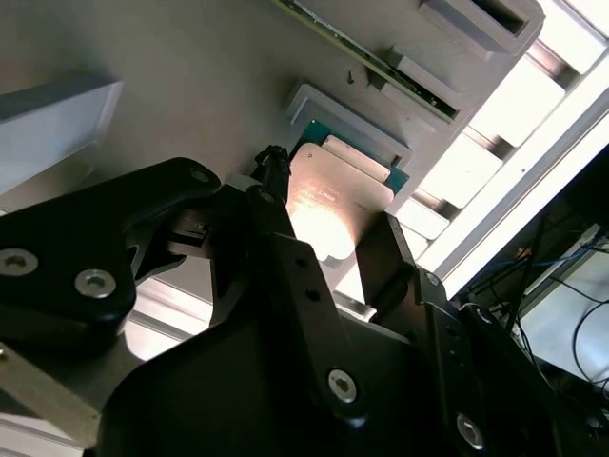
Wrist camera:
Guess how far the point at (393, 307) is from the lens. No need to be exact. 12 centimetres
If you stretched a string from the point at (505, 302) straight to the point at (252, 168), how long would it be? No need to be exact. 123 centimetres
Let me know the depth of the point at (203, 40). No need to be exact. 16 centimetres
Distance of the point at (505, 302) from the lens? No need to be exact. 119 centimetres
